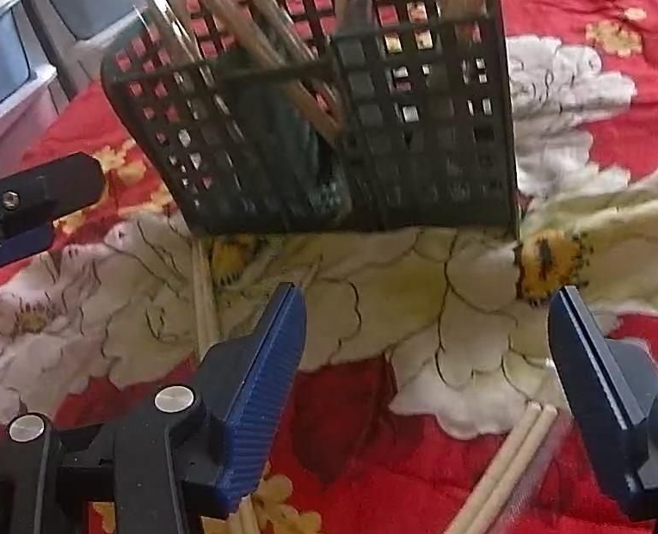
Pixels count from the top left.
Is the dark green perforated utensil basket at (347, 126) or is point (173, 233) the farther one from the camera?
point (173, 233)
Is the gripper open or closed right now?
The gripper is open, with a wide gap between its jaws.
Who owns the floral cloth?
I can't tell who owns it from the photo.
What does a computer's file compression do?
It encodes data so that it takes up less storage space.
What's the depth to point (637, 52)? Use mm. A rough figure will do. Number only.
275
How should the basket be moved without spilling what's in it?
Keep it upright and lift it gently with a steady grip.
